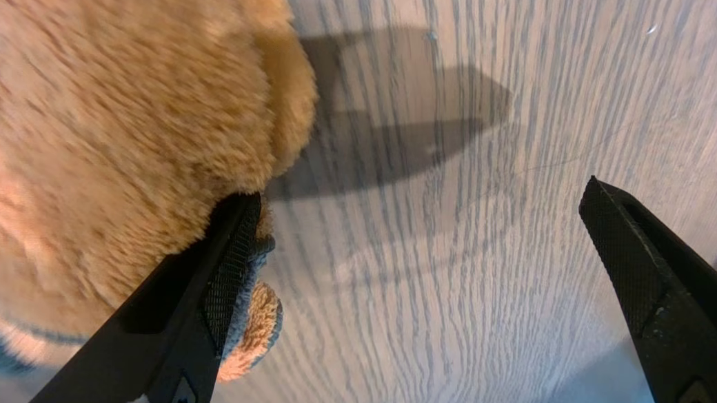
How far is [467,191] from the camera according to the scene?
6.67 inches

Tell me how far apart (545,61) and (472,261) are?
96mm

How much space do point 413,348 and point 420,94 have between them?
6.17 inches

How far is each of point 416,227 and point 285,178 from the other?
59mm

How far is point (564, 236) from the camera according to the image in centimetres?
21.2

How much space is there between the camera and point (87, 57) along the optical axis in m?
0.08

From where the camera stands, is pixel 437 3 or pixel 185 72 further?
pixel 437 3

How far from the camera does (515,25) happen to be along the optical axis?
12.9 centimetres

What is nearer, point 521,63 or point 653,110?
point 521,63

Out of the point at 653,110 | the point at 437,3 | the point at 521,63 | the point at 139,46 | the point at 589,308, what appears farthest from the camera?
the point at 589,308

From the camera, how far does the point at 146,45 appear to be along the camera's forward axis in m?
0.08

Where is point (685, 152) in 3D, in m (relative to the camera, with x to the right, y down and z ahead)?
(0.152, -0.023, 0.196)

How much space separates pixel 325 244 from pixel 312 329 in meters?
0.05

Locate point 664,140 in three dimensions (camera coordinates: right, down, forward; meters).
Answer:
(0.134, -0.027, 0.185)

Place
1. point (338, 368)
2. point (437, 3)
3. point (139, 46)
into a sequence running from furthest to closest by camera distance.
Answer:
point (338, 368) > point (437, 3) > point (139, 46)

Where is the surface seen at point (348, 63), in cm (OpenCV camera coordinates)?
(-0.3, -3.7, 12.1)

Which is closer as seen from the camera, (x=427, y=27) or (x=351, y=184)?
(x=427, y=27)

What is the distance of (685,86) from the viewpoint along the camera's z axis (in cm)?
16.8

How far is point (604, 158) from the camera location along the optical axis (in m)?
0.18

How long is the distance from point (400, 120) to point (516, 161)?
55mm

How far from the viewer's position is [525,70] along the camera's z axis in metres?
0.14

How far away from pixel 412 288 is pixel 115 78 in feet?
0.49

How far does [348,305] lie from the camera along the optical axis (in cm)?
19.5
